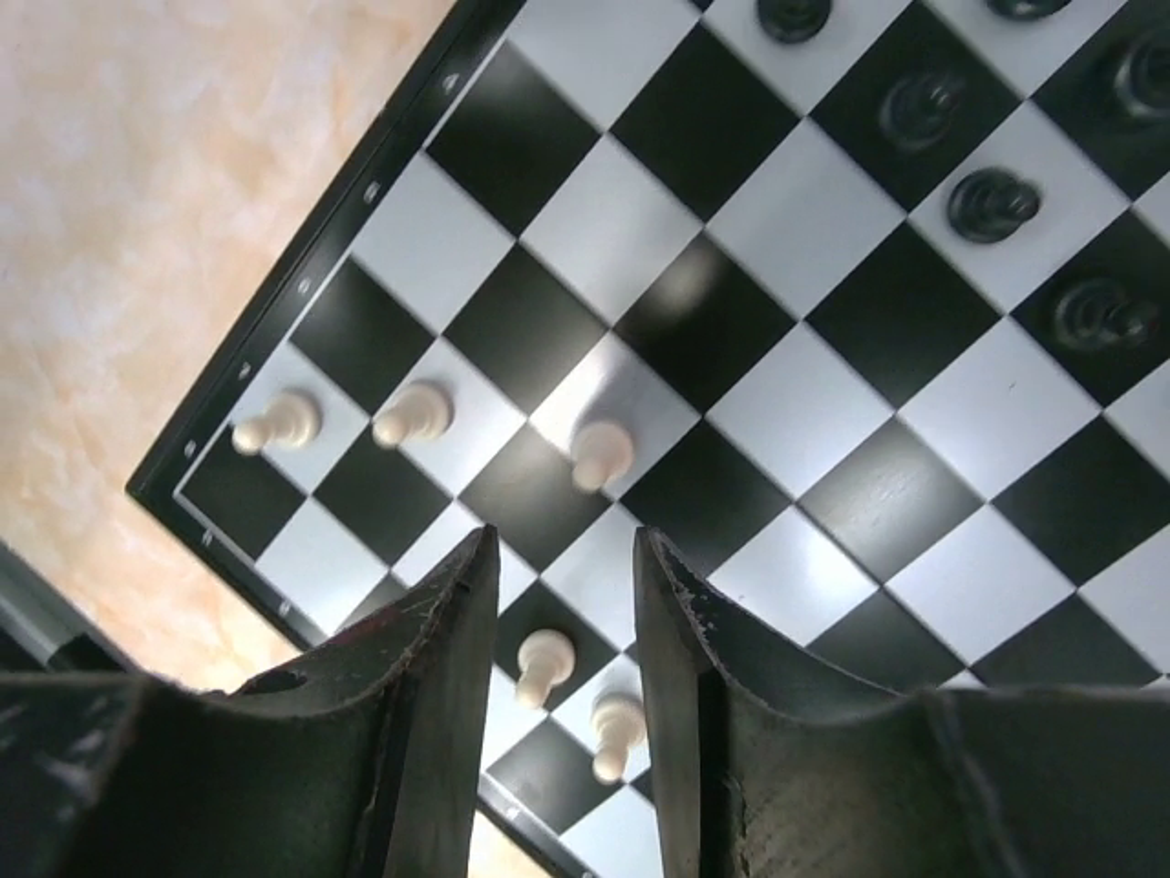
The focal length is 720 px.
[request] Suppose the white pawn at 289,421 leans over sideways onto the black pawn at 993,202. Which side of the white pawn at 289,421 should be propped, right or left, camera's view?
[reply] Right.
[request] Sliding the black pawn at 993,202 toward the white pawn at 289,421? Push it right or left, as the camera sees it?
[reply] Left.
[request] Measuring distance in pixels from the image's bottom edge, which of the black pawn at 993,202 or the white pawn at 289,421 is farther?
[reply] The black pawn.
